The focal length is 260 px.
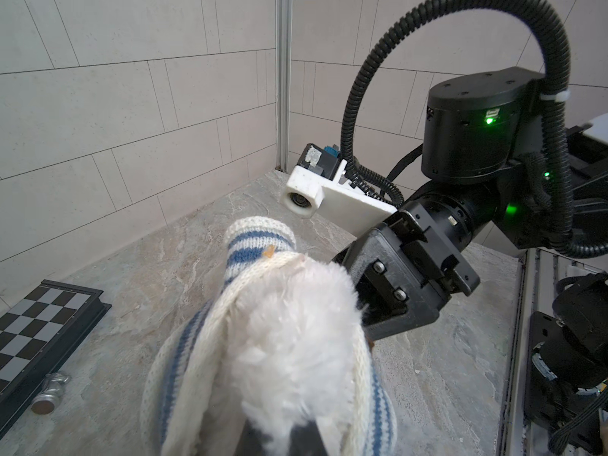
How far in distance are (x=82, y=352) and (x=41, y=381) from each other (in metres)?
0.054

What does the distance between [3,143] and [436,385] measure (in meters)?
0.750

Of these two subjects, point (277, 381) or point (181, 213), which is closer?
point (277, 381)

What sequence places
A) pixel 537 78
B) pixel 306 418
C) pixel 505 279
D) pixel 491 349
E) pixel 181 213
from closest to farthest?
1. pixel 306 418
2. pixel 537 78
3. pixel 491 349
4. pixel 505 279
5. pixel 181 213

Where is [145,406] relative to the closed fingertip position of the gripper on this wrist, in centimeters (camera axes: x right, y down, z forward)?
(-5.5, 1.3, 0.5)

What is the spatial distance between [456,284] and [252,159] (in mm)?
756

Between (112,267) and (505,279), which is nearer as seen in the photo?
(112,267)

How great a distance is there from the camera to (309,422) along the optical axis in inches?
2.60

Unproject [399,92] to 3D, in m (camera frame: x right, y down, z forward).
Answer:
(0.229, -0.309, 0.669)

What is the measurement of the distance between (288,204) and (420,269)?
0.112m

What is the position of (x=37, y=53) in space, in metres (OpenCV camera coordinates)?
(-0.421, -0.259, 0.376)

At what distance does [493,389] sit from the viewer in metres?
0.381

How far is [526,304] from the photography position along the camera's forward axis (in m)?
0.502

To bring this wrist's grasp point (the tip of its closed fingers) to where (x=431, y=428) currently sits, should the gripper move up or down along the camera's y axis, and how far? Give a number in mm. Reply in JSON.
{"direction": "down", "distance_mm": 185}

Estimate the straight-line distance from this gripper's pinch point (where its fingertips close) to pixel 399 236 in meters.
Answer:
0.126

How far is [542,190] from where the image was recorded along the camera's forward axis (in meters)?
0.187

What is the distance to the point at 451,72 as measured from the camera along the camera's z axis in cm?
60.3

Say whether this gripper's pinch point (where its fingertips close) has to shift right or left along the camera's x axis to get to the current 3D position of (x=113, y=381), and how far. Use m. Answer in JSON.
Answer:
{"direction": "left", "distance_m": 0.266}

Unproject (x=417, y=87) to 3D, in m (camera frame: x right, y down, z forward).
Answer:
(0.261, -0.306, 0.647)

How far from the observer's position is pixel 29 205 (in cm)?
41.1

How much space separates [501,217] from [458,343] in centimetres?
30.0

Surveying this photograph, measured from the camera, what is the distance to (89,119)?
45.4 centimetres

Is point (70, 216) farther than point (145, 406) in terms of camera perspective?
Yes

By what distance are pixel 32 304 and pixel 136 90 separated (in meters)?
0.417

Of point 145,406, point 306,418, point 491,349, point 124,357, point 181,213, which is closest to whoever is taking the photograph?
point 306,418

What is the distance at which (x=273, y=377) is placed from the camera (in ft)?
0.237

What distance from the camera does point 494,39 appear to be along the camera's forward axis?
548 millimetres
